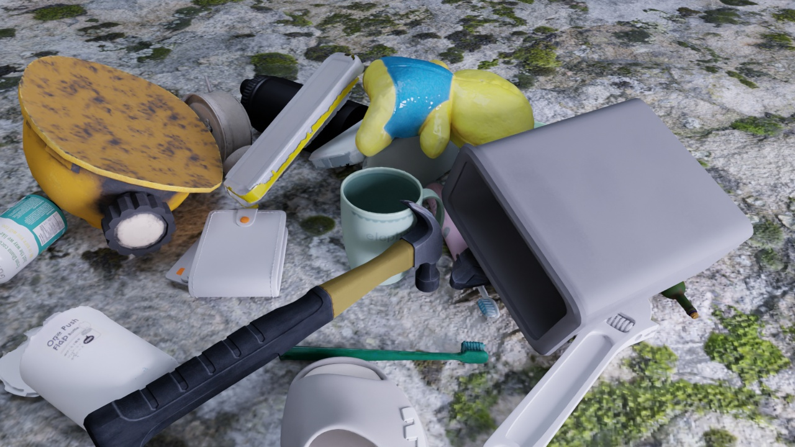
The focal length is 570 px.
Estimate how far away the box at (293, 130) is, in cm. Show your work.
Opposite edges: (357, 56), (233, 197)
Physical size parallel to the image plane ≈ 21.8 cm
Size in the image = √((357 - 233)² + (197 - 56)²) = 188 px
Distance = focal length × physical size / size in the image = 570 × 21.8 / 188 = 66.1 cm
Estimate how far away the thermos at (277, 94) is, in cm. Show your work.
Opposite edges: (242, 81), (360, 121)
Physical size parallel to the image plane ≈ 17.5 cm
Size in the image = √((360 - 242)² + (121 - 81)²) = 125 px
Distance = focal length × physical size / size in the image = 570 × 17.5 / 125 = 79.8 cm
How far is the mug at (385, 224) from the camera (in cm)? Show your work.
Opposite edges: (344, 249), (441, 199)
Physical size parallel to the image plane ≈ 11.3 cm
Size in the image = √((441 - 344)² + (249 - 199)²) = 109 px
Distance = focal length × physical size / size in the image = 570 × 11.3 / 109 = 59.1 cm
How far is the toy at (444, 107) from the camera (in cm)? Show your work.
Opposite edges: (365, 112), (533, 119)
Physical size parallel to the image plane ≈ 19.1 cm
Size in the image = √((533 - 365)² + (119 - 112)²) = 168 px
Distance = focal length × physical size / size in the image = 570 × 19.1 / 168 = 64.8 cm
